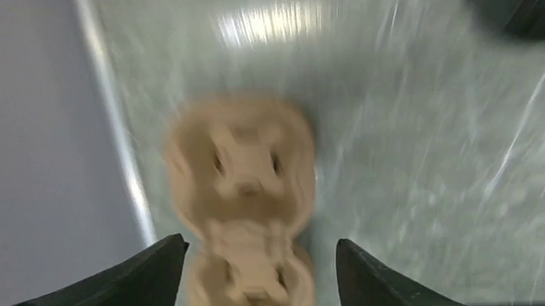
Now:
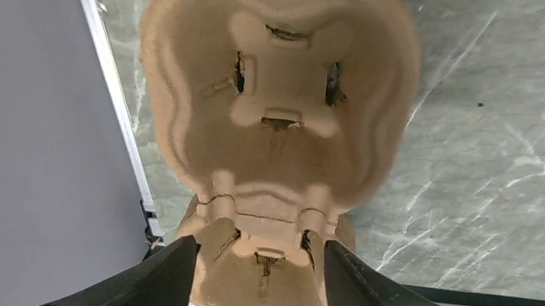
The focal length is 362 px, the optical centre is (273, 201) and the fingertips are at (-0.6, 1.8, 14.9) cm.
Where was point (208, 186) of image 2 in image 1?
[205, 230]
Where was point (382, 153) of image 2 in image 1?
[306, 190]
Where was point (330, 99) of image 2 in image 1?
[276, 171]
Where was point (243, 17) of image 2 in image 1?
[216, 125]
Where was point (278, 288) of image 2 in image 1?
out of view
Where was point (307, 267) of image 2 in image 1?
[285, 299]
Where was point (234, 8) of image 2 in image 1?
[211, 123]
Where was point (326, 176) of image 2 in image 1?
[278, 213]
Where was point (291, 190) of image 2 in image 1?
[256, 222]
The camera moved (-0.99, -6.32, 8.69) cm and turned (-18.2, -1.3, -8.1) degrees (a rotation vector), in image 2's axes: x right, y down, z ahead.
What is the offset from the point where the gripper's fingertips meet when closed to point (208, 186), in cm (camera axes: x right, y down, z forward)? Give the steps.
Same point in image 1: (205, 230)
Lens distortion: small
Corrected for the turn = (205, 230) rotated by (18.2, 1.3, 8.1) degrees = (216, 104)
Parallax in y = 104 − 186 = -82 px
Pixels from centre = 104 − 201 = -97 px
Depth = (focal length × move down − pixels from centre × move ahead) / parallax = (362 × (-6.32) − (-97) × 8.69) / (-82) = (-2287.84 − (-842.93)) / (-82) = -1444.91 / (-82) = 17.6 cm
Right of the camera = (x − centre x) × depth / focal length = (208 − 273) × 17.6 / 362 = -3.2 cm
Down from the camera = (y − centre y) × depth / focal length = (186 − 201) × 17.6 / 362 = -0.7 cm
From the fingertips = (right, down, depth) − fingertips = (-3.2, -0.7, 17.6) − (-0.6, 1.8, 14.9) = (-2.6, -2.5, 2.7) cm
If I closed now, would that point be between the fingertips? no
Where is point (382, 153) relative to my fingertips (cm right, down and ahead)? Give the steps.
Same point in image 1: (306, 190)
Lens distortion: small
Corrected for the turn = (306, 190) rotated by (18.2, 1.3, 8.1) degrees = (326, 76)
Parallax in y = 76 − 153 = -77 px
Pixels from centre = 76 − 201 = -125 px
Depth = (focal length × move down − pixels from centre × move ahead) / parallax = (362 × (-6.32) − (-125) × 8.69) / (-77) = (-2287.84 − (-1086.25)) / (-77) = -1201.59 / (-77) = 15.6 cm
Right of the camera = (x − centre x) × depth / focal length = (382 − 273) × 15.6 / 362 = 4.7 cm
Down from the camera = (y − centre y) × depth / focal length = (153 − 201) × 15.6 / 362 = -2.1 cm
From the fingertips = (right, down, depth) − fingertips = (4.7, -2.1, 15.6) − (-0.6, 1.8, 14.9) = (5.3, -3.9, 0.7) cm
If I closed now, would that point be between the fingertips? no
